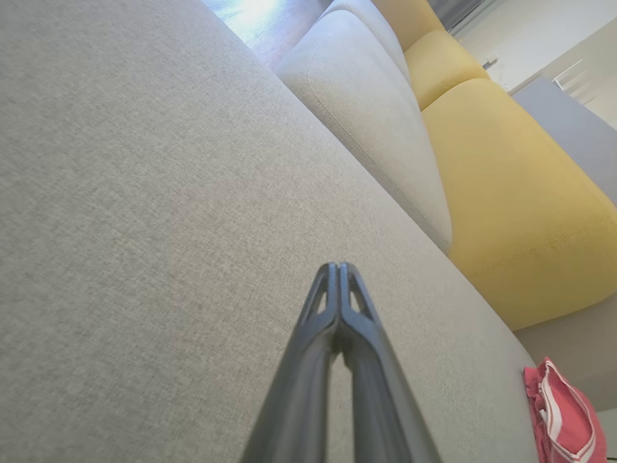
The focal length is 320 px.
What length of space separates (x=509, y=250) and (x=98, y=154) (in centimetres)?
79.9

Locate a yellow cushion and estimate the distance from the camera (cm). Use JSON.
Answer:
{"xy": [502, 213], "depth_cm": 77.8}

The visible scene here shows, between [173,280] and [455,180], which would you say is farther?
[455,180]

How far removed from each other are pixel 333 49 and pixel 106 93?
0.720m

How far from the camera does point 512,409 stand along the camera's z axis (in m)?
0.383

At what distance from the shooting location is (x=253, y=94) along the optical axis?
0.328m

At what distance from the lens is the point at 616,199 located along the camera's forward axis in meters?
0.861

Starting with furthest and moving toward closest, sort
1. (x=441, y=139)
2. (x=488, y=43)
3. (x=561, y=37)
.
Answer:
1. (x=488, y=43)
2. (x=561, y=37)
3. (x=441, y=139)

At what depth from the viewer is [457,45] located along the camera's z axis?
187.8 centimetres

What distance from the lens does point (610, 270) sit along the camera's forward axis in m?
0.654

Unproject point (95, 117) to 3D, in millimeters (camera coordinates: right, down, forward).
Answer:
(-120, -65, 187)

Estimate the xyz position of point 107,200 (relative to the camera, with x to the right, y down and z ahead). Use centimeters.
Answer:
(-10.2, -1.5, 16.8)

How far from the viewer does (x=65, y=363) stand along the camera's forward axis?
12.8 cm

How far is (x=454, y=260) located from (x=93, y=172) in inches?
32.22

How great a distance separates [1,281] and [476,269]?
2.729 feet

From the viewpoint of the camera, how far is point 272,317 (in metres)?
0.199

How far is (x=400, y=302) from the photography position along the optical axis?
12.17 inches

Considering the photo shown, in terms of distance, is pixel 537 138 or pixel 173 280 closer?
pixel 173 280
